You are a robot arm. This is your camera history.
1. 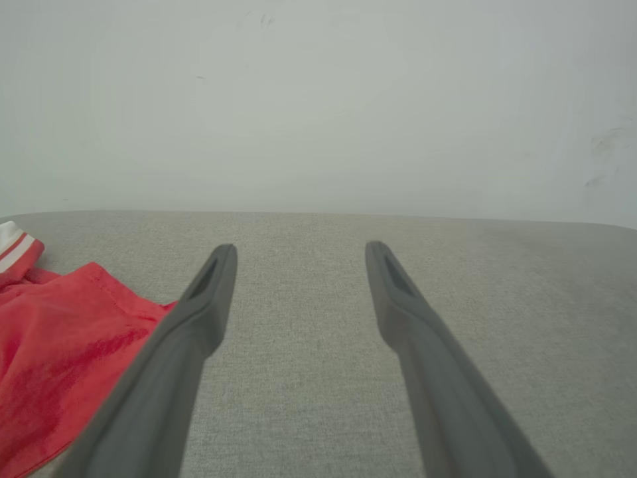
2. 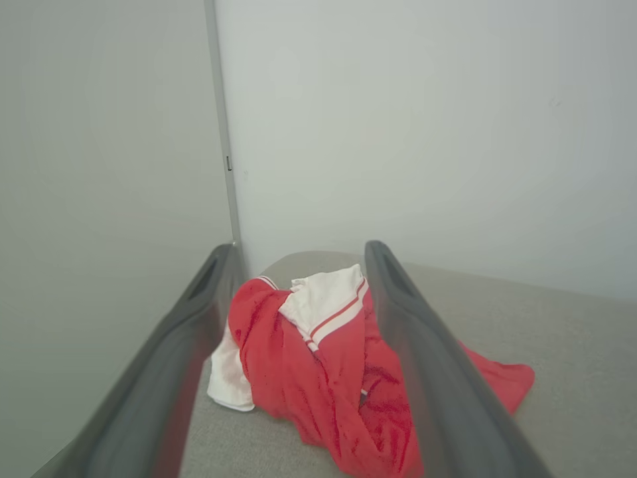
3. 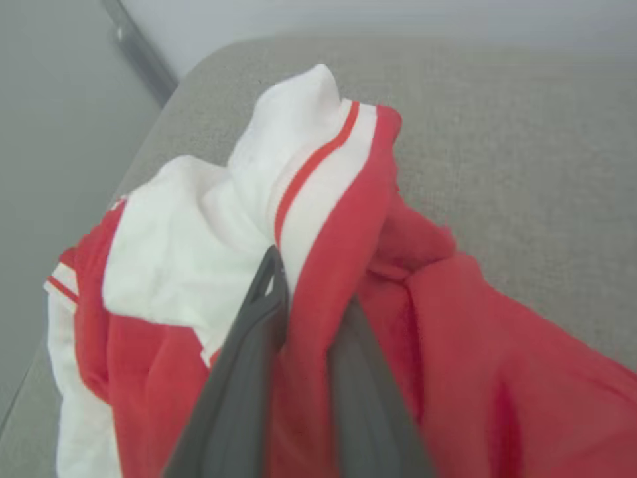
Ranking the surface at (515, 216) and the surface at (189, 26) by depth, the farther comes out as the surface at (189, 26).
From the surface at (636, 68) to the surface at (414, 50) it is one hundred sixty-five millimetres.
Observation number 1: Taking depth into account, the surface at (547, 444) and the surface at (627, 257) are three hundred eighty-five millimetres apart.
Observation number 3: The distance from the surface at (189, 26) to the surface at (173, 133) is three hundred fifteen millimetres.
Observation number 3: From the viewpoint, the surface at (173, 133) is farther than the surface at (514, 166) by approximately sixty-two millimetres.
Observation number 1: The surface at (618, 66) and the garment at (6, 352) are nine hundred sixty-seven millimetres apart.
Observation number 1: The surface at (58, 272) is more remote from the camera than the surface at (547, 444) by ninety-seven millimetres.
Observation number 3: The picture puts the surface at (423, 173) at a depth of two hundred six millimetres.
